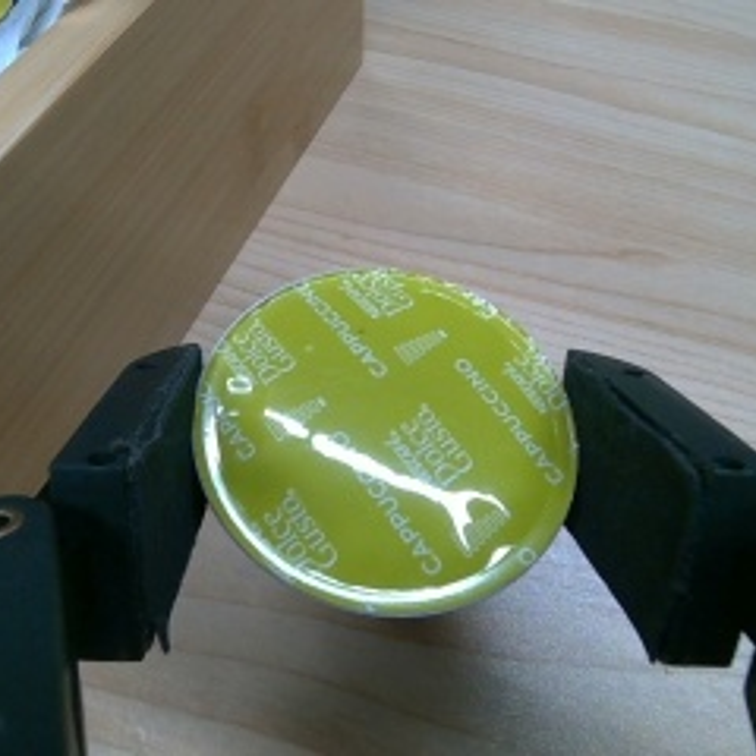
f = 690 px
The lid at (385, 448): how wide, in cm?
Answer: 4.7
